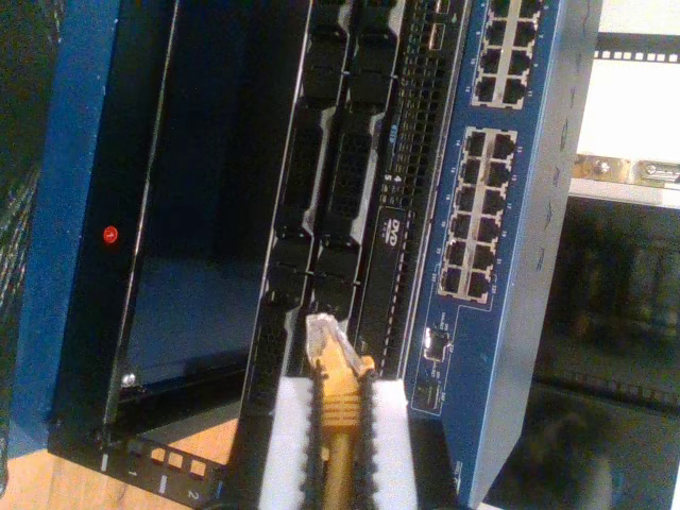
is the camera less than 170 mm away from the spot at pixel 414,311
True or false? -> false
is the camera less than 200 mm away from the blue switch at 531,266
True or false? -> false
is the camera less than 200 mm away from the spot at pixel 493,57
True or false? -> false
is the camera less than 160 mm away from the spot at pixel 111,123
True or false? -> false
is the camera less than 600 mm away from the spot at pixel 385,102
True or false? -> true
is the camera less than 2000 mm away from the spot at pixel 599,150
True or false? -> true
